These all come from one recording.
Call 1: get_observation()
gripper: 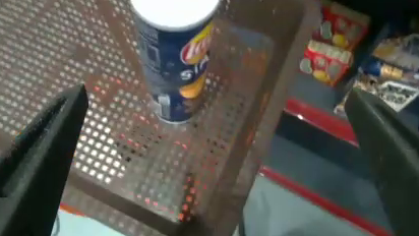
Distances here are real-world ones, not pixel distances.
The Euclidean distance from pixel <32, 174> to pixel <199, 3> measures 0.202 m.
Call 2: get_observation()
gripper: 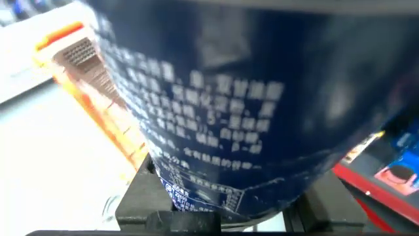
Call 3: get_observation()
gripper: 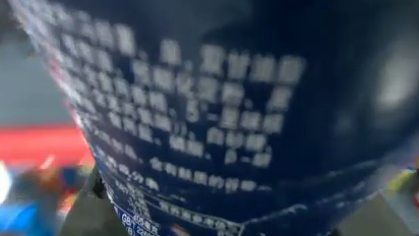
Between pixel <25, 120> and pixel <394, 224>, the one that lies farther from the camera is pixel <25, 120>.
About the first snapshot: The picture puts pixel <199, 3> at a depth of 0.254 m.
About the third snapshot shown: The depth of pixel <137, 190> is 0.059 m.
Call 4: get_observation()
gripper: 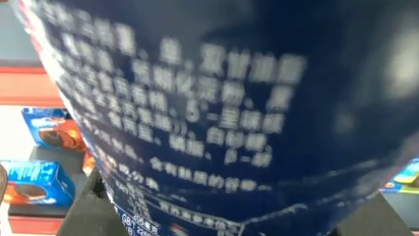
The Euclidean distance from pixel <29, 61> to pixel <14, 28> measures 0.061 m.
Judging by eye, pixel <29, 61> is 0.300 m from the camera.
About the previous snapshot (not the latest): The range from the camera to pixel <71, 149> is 0.322 m.
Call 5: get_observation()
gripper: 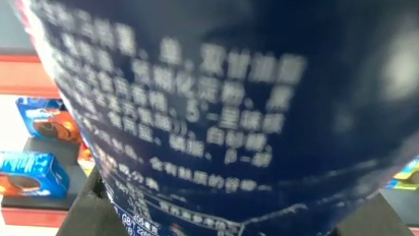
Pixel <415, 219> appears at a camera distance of 0.637 m.
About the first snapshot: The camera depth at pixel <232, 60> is 0.464 m.
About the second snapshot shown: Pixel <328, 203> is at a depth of 0.072 m.
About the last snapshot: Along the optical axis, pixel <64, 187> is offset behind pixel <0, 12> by 0.292 m.
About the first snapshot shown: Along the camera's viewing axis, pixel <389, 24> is 0.703 m out.
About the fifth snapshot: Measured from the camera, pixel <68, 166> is 0.655 m away.
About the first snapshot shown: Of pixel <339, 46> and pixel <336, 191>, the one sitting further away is pixel <336, 191>.
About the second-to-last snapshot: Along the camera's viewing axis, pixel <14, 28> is 0.332 m out.
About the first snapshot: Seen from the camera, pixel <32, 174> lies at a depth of 0.083 m.
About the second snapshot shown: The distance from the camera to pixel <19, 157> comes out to 1.096 m.
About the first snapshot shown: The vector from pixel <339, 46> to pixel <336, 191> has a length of 0.585 m.
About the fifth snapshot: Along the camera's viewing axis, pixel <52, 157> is 0.577 m out.
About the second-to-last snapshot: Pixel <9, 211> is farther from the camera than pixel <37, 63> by 0.305 m.
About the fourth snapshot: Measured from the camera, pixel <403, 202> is 0.652 m away.
